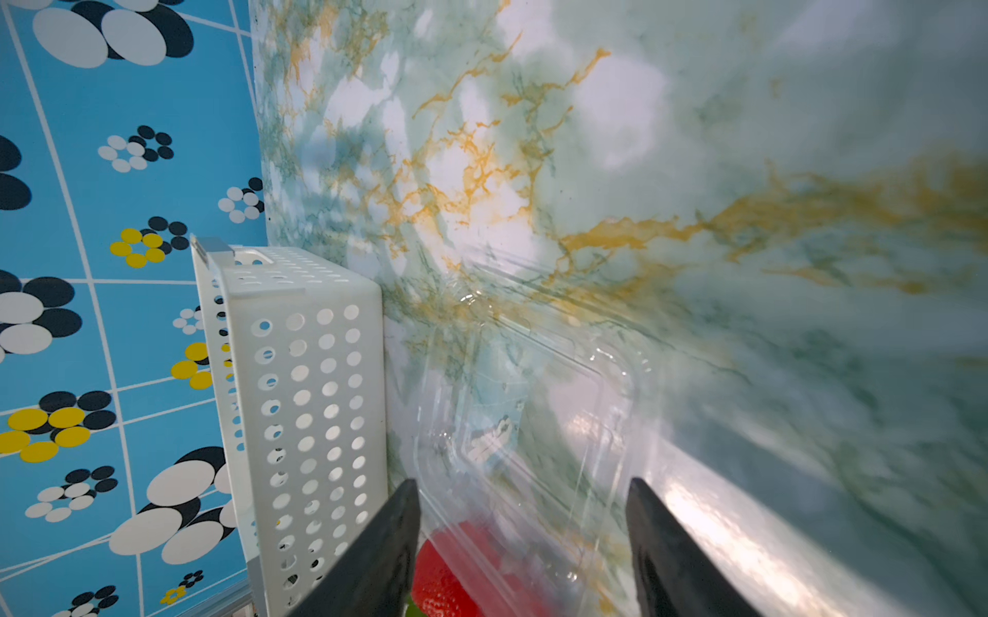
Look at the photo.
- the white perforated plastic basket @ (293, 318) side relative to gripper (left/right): Left.
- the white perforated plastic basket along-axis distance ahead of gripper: 4.0 inches.
